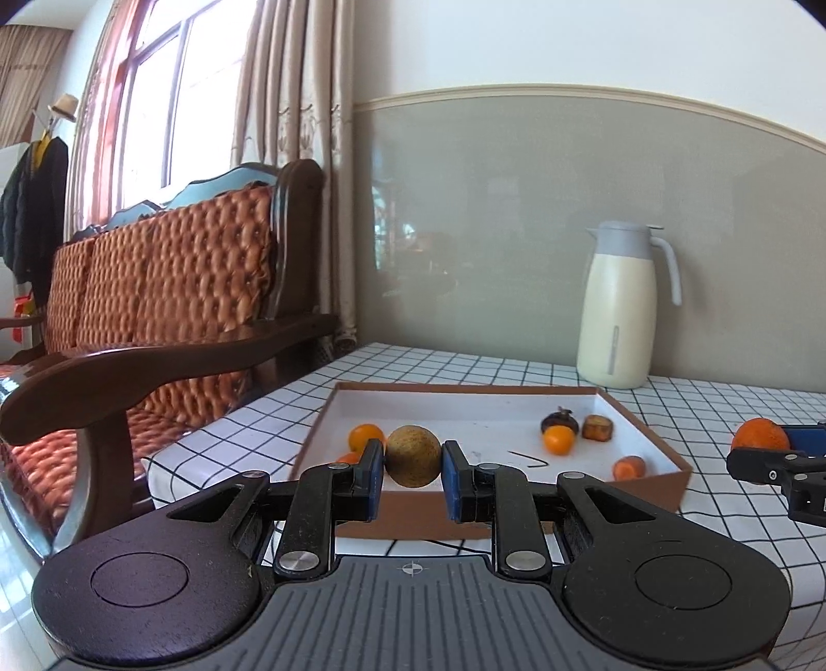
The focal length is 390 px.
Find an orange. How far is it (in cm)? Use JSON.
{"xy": [557, 438], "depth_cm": 38.7}
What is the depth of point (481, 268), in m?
0.779
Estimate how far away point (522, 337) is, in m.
0.778
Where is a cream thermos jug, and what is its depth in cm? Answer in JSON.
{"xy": [618, 327], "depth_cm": 56.5}
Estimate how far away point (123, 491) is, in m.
0.384
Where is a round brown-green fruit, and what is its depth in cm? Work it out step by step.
Location: (414, 450)
Edges: (413, 425), (413, 488)
Span in the image = 488 - 425 = 63 px
True span ~ 2.3 cm
Depth = focal length * true span / span in the image = 390 * 2.3 / 63 = 14.2 cm
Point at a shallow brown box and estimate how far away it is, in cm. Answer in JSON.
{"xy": [494, 422], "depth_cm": 46.9}
